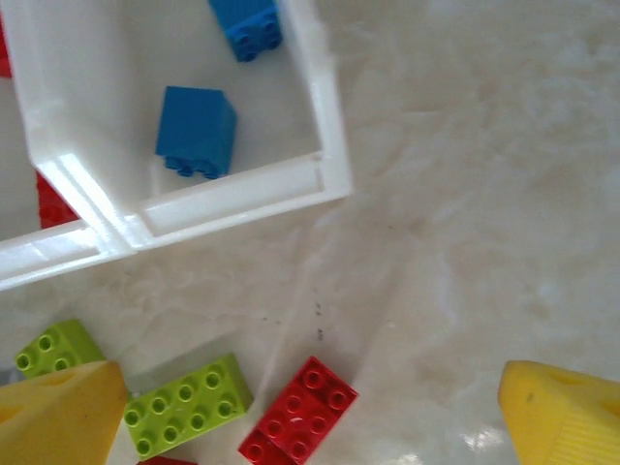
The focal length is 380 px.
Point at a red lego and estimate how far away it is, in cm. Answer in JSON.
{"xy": [315, 399], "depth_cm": 19.6}
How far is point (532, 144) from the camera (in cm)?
21.9
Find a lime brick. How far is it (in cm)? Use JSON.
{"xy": [211, 396], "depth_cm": 20.1}
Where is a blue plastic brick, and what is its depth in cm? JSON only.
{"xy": [199, 118], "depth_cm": 20.0}
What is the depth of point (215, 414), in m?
0.199
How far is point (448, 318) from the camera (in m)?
0.214
